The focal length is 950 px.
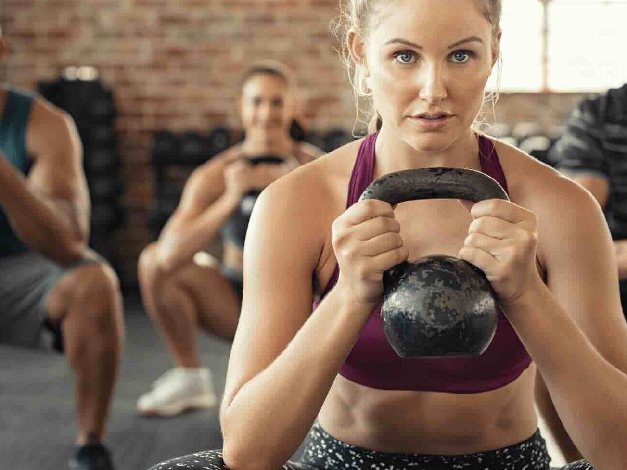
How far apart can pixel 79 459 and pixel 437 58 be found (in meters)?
1.72

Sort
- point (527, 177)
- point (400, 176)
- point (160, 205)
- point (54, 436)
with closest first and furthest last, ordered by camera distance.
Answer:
point (400, 176)
point (527, 177)
point (54, 436)
point (160, 205)

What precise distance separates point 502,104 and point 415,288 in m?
5.62

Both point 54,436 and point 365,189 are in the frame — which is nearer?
point 365,189

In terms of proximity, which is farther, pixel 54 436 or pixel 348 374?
pixel 54 436

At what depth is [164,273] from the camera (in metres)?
3.39

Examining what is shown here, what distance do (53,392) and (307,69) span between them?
11.0 feet

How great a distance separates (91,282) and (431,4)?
160cm

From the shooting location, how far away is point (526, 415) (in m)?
1.47

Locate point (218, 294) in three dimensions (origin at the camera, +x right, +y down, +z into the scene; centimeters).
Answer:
(-34, 21, 336)

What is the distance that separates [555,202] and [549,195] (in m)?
0.02

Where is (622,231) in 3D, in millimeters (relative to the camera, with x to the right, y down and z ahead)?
(739, -8, 2308)

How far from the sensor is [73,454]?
102 inches

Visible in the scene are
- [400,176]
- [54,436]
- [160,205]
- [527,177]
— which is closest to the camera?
[400,176]

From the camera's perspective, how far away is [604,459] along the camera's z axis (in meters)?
1.21

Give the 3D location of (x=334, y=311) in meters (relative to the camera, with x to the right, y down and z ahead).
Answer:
(0.03, 0.09, 1.16)

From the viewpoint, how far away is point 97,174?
5879mm

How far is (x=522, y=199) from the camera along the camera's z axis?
137 cm

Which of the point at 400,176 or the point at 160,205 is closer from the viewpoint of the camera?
the point at 400,176

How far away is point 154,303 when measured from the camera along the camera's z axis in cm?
341

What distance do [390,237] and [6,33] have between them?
575cm

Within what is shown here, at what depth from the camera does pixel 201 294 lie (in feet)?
11.1

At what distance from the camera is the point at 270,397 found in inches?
47.2
